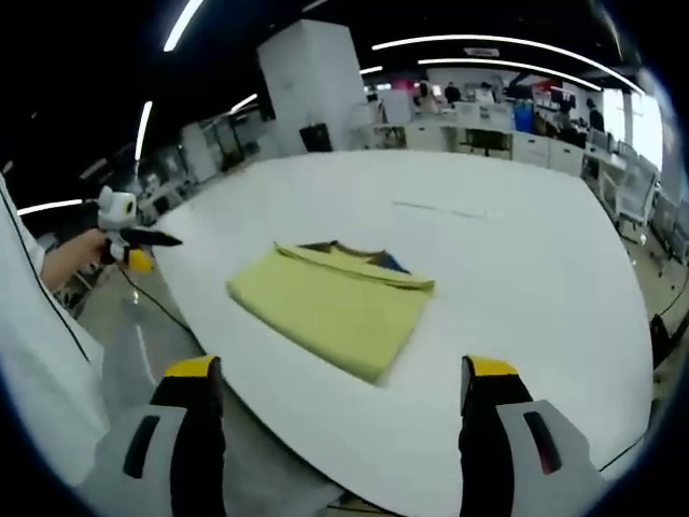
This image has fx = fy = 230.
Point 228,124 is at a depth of 5.27 m.
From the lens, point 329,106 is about 2.50 m away.
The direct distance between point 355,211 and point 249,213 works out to 0.44 m.
